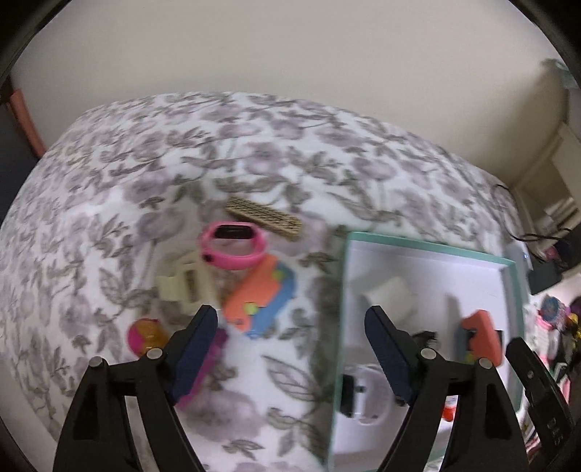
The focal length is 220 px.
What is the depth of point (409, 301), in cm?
17.9
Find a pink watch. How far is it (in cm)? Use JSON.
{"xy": [232, 247], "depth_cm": 22.3}
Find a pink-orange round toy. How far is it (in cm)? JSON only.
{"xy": [145, 336], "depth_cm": 14.3}
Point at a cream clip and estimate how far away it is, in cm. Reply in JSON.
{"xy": [185, 285], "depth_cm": 18.0}
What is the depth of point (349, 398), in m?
0.140
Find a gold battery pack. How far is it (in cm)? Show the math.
Position in the image: (263, 216)
Endpoints: (260, 227), (268, 206)
Size in the image = sqrt((268 - 260)^2 + (227 - 206)^2) = 22 px
Actual size: about 2.4 cm
Distance = focal length * actual size / size in the image = 220 * 2.4 / 22 = 24.0 cm
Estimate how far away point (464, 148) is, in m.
0.365
